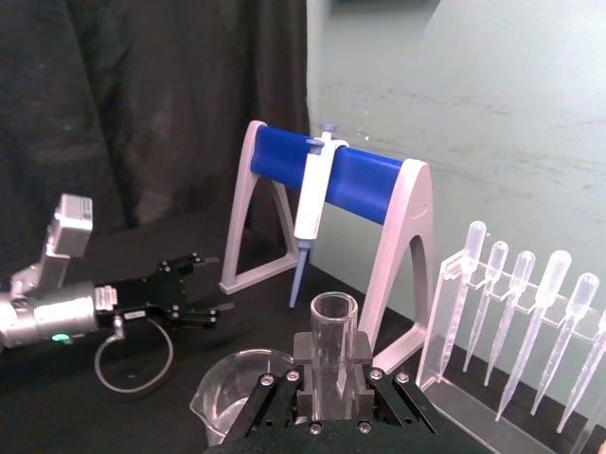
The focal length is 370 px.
Measured point to point, point (153, 71) and the black curtain @ (143, 95) are 0.05 m apart.
Measured point to point, point (339, 349) and point (457, 105) are 0.70 m apart.
Measured point to point, point (234, 364) and point (32, 116) are 0.60 m apart.
Measured point to point, point (257, 80) and point (91, 338) are 0.63 m apart.
